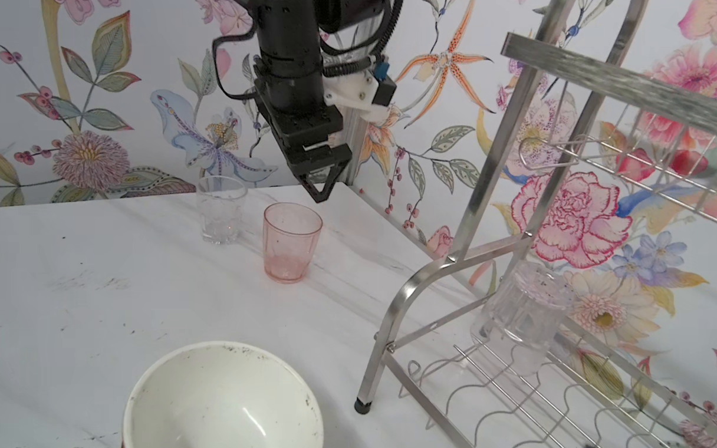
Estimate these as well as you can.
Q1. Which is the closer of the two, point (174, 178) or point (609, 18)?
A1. point (609, 18)

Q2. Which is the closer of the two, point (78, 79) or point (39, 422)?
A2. point (39, 422)

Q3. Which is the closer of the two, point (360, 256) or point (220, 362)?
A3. point (220, 362)

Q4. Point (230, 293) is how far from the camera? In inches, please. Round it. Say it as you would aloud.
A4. nineteen inches

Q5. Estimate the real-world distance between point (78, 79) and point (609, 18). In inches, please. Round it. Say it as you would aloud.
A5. twenty-seven inches

